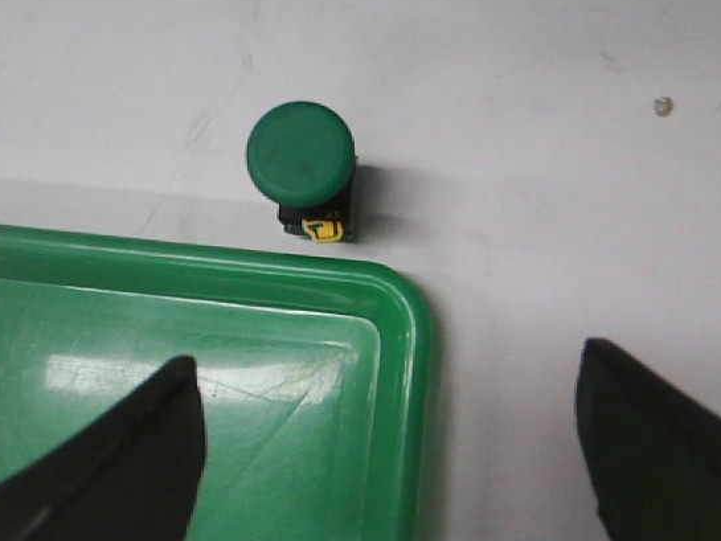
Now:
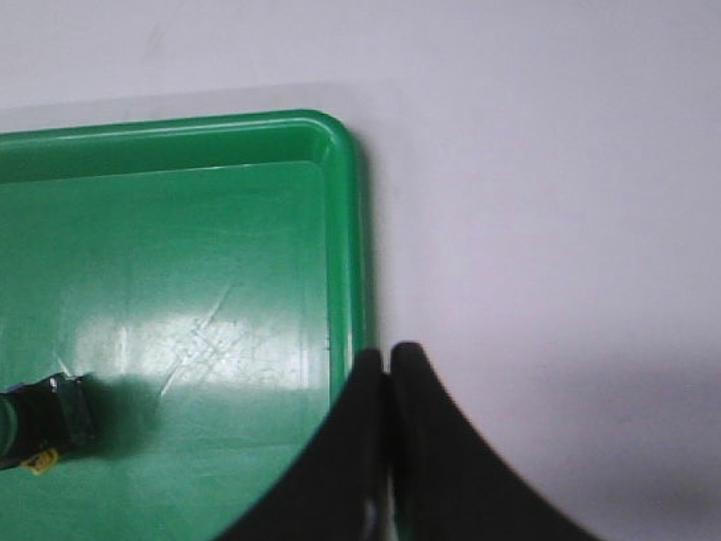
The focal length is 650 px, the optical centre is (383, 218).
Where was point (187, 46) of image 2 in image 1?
[238, 142]
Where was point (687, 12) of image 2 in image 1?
out of view
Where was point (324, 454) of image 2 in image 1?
on the gripper
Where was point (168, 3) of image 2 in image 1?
[224, 83]
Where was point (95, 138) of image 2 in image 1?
[108, 254]
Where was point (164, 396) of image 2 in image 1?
out of view
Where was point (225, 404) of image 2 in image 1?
out of view
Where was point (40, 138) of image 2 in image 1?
[39, 242]
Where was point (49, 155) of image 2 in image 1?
[47, 261]
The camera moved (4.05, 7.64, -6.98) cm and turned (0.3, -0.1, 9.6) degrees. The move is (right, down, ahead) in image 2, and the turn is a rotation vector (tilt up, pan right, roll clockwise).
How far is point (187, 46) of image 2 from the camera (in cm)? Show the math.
In image 1: (238, 142)
Lens distortion: small
Without the rotation = (238, 142) rotated by (-0.3, 0.1, -9.6) degrees = (229, 171)
Disparity in y = 171 - 46 = 125 px
Pixels from centre = 171 - 218 = -47 px
Depth = (focal length * move down - pixels from centre * move ahead) / disparity = (650 * 7.64 - (-47) * (-6.98)) / 125 = (4966 - 328.06) / 125 = 4637.94 / 125 = 37.1 cm
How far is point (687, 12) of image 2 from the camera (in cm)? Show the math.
In image 1: out of view, so can't triangulate
Depth: about 36.1 cm
